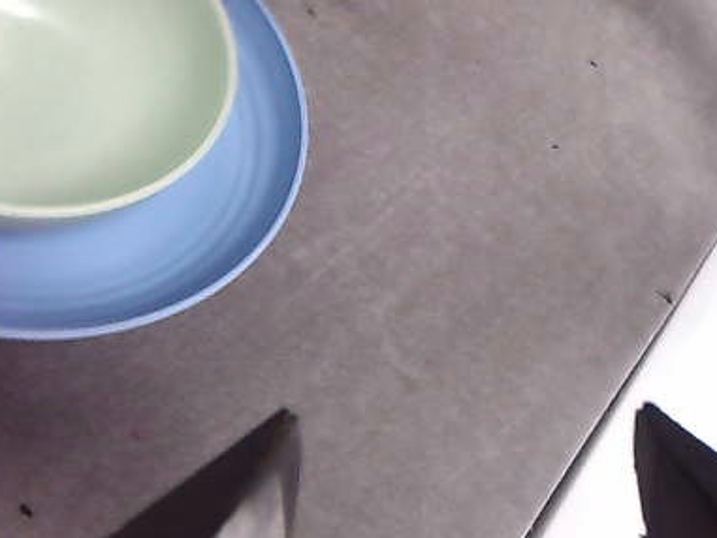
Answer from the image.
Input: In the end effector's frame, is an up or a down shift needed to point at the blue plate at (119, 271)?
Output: down
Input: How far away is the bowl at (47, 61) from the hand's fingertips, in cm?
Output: about 29 cm
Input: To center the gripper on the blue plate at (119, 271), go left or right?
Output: left
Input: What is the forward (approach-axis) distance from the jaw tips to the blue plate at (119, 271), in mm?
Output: about 189 mm
